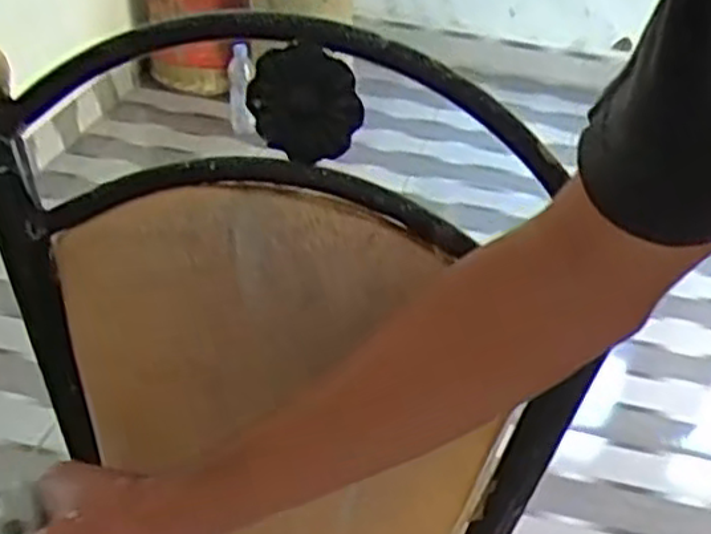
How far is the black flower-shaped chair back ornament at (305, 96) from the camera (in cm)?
45.6
